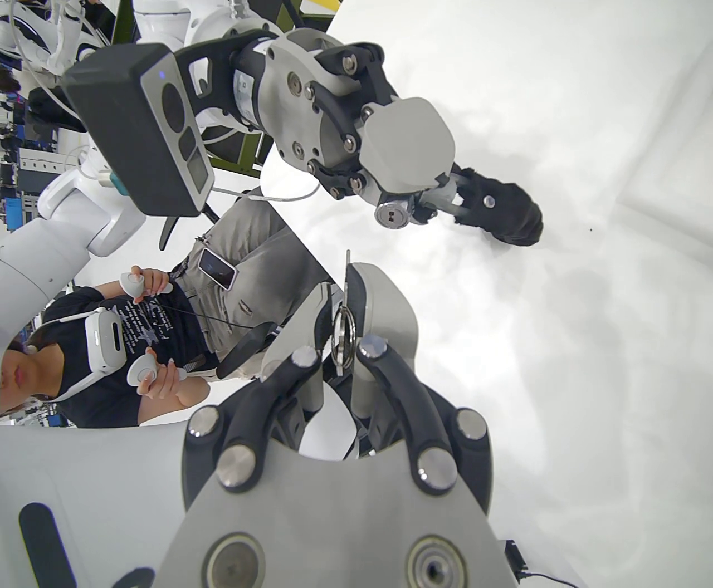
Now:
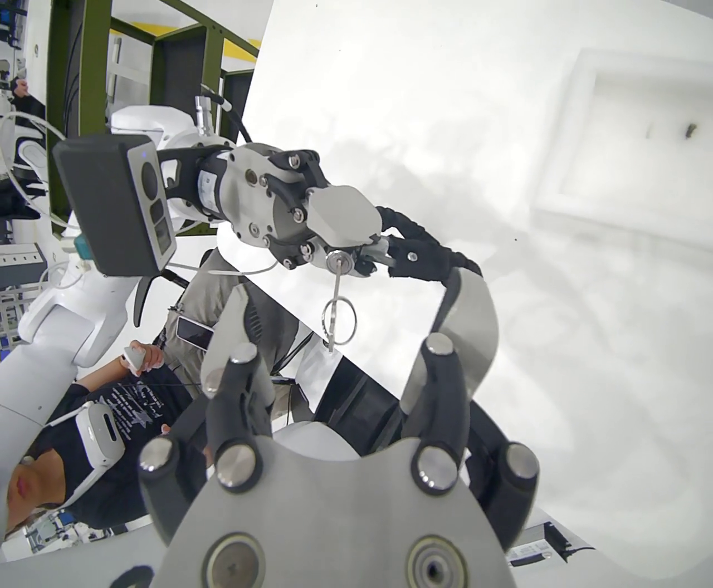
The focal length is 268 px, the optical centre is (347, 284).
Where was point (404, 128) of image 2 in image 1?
[495, 89]
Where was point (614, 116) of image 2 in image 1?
out of view
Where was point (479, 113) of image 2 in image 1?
[583, 89]
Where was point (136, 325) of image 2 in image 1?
[160, 247]
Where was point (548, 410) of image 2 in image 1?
[571, 419]
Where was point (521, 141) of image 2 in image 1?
[622, 128]
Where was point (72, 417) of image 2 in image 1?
[82, 319]
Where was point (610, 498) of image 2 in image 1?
[608, 524]
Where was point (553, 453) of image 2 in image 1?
[563, 465]
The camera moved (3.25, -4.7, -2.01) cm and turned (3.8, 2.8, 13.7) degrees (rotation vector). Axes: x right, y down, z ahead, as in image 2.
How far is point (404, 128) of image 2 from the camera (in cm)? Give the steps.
Match in image 1: (495, 89)
Lens distortion: too large to triangulate
Depth by eye ≈ 37.5 cm
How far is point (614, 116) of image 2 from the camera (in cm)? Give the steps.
Match in image 1: out of view, so can't triangulate
Depth by eye ≈ 24.7 cm
